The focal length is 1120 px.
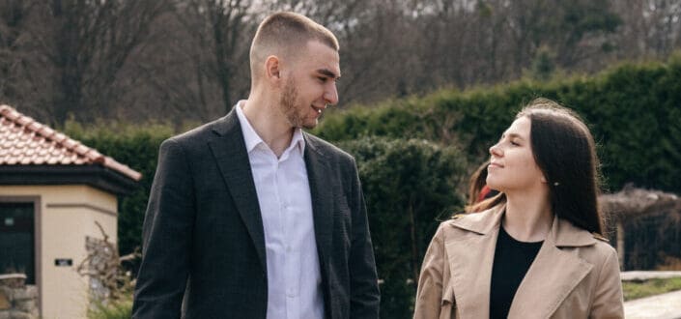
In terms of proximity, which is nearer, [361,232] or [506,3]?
[361,232]

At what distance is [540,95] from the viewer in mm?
20422

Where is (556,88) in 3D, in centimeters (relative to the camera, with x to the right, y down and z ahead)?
(401, -131, 2072)

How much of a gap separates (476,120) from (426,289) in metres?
17.2

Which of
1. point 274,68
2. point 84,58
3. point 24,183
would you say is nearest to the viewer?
point 274,68

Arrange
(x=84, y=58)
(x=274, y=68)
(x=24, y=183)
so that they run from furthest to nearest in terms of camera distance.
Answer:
(x=84, y=58) → (x=24, y=183) → (x=274, y=68)

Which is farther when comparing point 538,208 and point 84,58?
point 84,58

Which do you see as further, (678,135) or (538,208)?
(678,135)

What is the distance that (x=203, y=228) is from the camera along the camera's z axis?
400 centimetres

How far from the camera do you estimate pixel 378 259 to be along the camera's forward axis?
15.2 metres

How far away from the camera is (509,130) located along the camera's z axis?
14.4 feet

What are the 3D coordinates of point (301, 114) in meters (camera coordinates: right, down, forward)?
(-0.14, -0.17, 4.13)

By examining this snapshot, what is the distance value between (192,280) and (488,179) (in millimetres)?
1187

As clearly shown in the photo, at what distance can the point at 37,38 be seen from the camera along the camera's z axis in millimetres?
34875

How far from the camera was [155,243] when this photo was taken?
3.95 metres

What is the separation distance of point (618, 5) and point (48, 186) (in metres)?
25.2

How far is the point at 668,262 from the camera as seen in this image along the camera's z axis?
17688mm

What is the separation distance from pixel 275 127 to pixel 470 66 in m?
34.7

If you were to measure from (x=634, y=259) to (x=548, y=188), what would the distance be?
14.0 metres

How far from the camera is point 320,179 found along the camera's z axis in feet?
13.8

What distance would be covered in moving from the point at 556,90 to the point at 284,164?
1709cm

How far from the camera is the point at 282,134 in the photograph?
4207mm

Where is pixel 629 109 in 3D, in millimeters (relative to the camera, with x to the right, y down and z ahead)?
(5070, -873, 19641)
